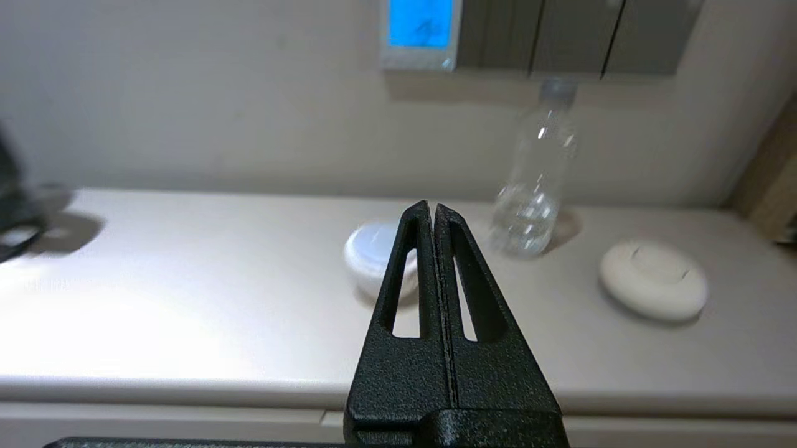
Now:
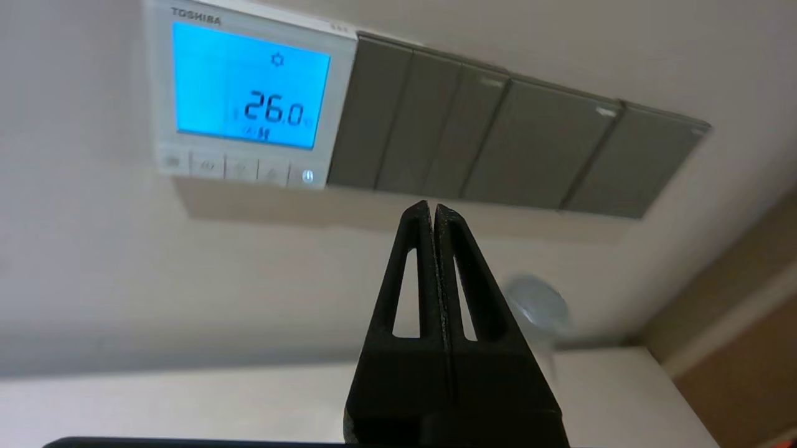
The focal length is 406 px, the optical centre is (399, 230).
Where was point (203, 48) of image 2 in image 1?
[400, 3]
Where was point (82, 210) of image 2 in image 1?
[345, 99]
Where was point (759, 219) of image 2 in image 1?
out of view
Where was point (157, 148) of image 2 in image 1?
[380, 55]
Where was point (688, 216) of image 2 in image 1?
[727, 71]
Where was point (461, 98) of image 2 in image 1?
[520, 6]
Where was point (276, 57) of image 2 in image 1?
[429, 1]
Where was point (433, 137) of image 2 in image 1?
[508, 31]
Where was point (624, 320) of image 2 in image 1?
[707, 182]
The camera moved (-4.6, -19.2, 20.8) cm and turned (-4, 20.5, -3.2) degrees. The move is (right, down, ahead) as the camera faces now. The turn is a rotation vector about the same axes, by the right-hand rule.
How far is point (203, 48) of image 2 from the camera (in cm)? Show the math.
Match in image 1: (400, 3)
Lens distortion: small
Without the rotation = (400, 3) rotated by (4, -20.5, 3.2) degrees = (260, -56)
Shift in y = -56 − 48 = -104 px
Pixels from centre = -56 − 230 = -286 px
Depth = (focal length × move down − pixels from centre × move ahead) / shift = (406 × (-19.2) − (-286) × 20.8) / (-104) = (-7795.2 − (-5948.8)) / (-104) = -1846.4 / (-104) = 17.8 cm
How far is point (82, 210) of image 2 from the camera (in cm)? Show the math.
Match in image 1: (345, 99)
Lens distortion: small
Without the rotation = (345, 99) rotated by (4, -20.5, 3.2) degrees = (188, 41)
Shift in y = 41 − 210 = -169 px
Pixels from centre = 41 − 230 = -189 px
Depth = (focal length × move down − pixels from centre × move ahead) / shift = (406 × (-19.2) − (-189) × 20.8) / (-169) = (-7795.2 − (-3931.2)) / (-169) = -3864 / (-169) = 22.9 cm
